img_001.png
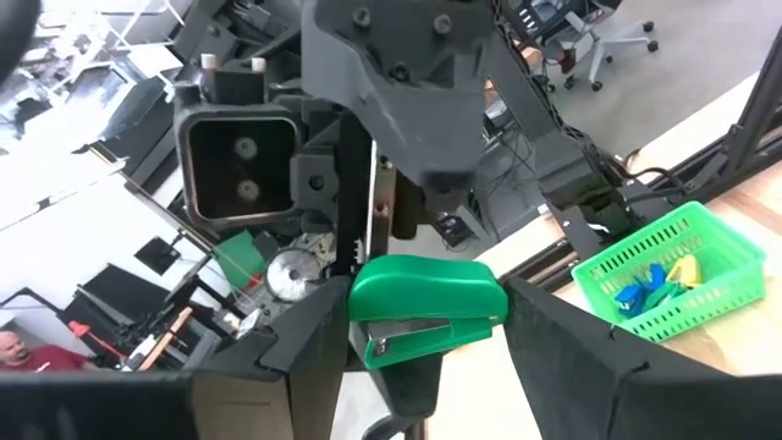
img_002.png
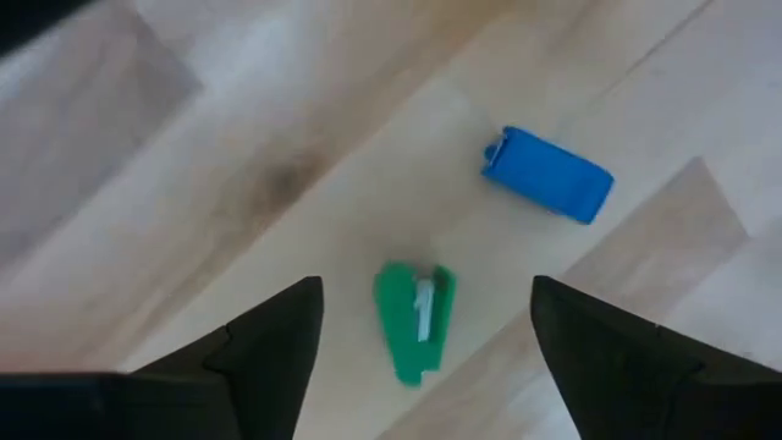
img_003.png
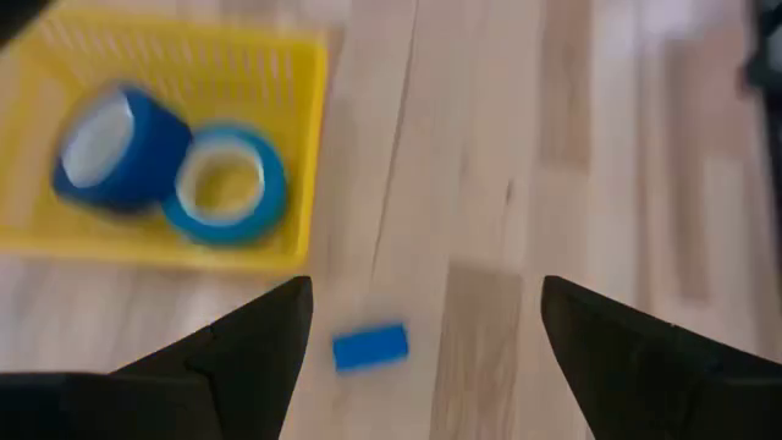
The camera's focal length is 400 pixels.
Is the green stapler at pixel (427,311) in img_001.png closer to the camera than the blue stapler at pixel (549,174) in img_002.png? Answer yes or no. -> Yes
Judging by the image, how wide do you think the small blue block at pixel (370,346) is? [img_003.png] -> 1.7 centimeters
